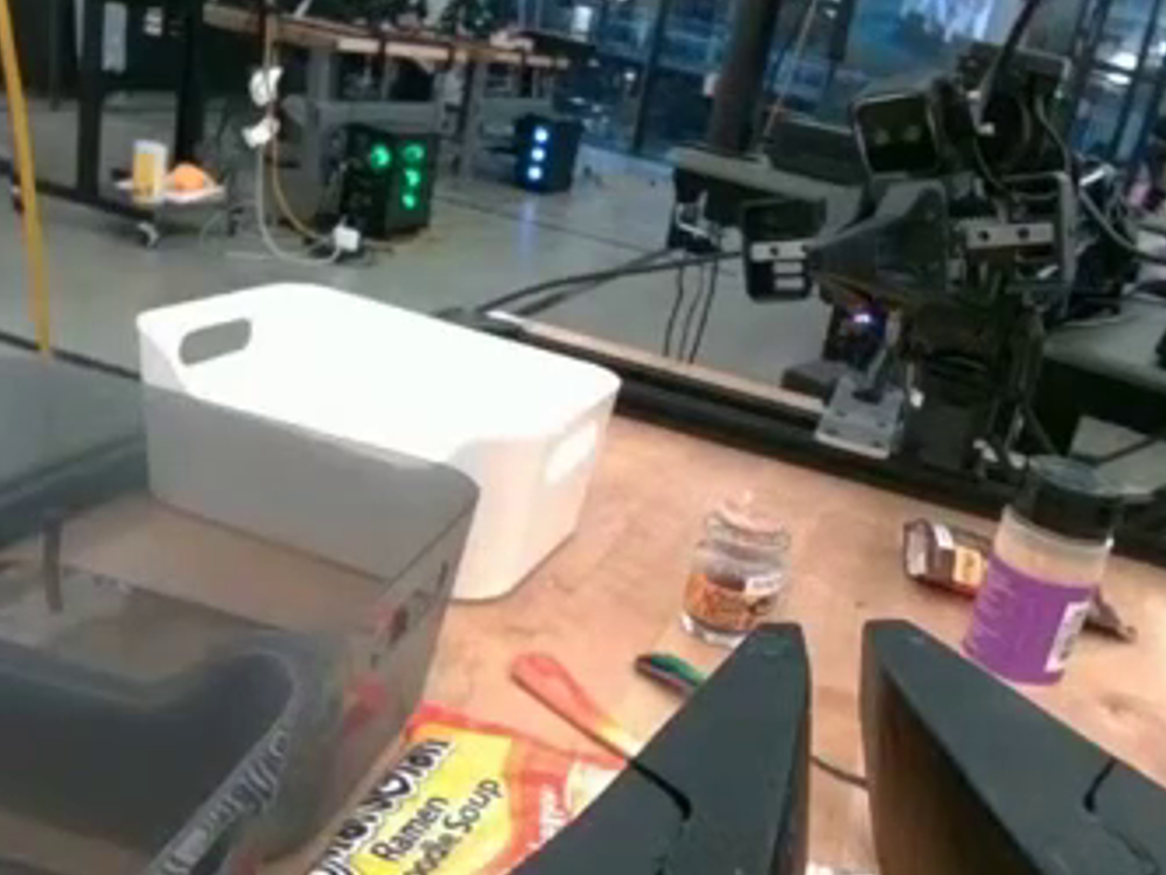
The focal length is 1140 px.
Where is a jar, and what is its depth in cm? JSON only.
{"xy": [733, 586], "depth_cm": 49.8}
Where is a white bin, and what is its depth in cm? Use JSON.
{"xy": [299, 355], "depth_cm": 60.2}
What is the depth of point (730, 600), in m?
0.50
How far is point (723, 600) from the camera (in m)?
0.50
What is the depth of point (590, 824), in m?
0.07
